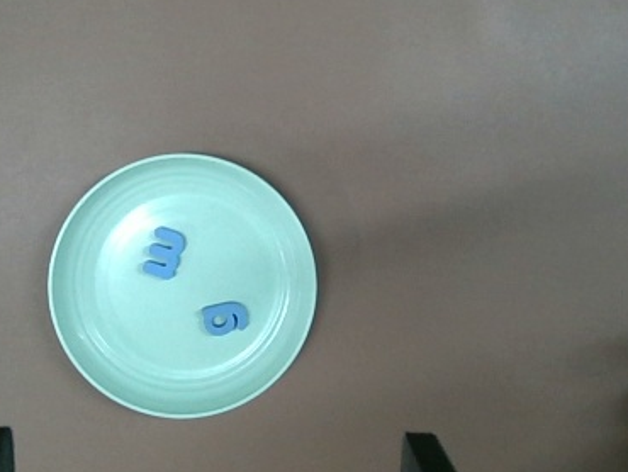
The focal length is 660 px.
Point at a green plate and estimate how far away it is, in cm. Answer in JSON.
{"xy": [184, 275], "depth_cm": 51.0}
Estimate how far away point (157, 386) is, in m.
0.51
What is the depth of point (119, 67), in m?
0.50
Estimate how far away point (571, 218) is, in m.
0.54
